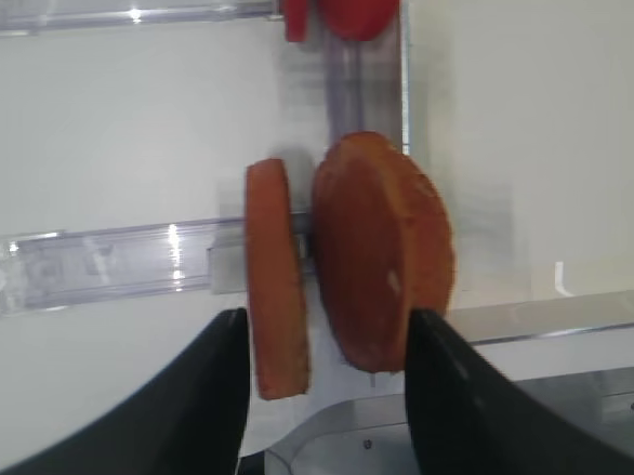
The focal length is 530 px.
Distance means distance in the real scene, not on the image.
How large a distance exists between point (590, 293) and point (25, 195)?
291 millimetres

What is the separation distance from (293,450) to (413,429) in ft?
1.45

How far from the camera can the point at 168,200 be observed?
0.26 metres

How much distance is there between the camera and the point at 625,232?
0.28 meters

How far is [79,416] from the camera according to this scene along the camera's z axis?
0.28 meters

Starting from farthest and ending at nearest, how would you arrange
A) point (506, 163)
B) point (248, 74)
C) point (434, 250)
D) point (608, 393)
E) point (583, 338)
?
point (608, 393)
point (583, 338)
point (506, 163)
point (248, 74)
point (434, 250)

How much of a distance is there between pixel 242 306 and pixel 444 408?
19.1 cm

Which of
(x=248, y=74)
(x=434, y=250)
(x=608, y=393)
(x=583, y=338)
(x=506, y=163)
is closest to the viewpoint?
(x=434, y=250)

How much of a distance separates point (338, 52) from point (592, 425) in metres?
0.47

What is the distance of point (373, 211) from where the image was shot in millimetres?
189

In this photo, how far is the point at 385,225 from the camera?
182mm

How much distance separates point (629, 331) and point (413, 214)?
7.72 inches

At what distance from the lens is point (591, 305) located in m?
0.28

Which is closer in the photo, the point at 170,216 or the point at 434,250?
the point at 434,250

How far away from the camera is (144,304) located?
0.27 m

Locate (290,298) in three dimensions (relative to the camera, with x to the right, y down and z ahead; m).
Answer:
(-0.008, 0.019, 0.171)

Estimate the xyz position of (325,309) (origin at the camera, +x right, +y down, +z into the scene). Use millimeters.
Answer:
(4, 34, 255)

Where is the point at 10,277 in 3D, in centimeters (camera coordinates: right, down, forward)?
(-14.7, 1.9, 25.9)

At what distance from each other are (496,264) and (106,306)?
200 mm

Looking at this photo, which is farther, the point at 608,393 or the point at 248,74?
the point at 608,393

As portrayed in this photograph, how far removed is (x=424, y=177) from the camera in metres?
0.18

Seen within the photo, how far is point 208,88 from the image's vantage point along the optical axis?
250 mm

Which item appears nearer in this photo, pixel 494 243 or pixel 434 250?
pixel 434 250
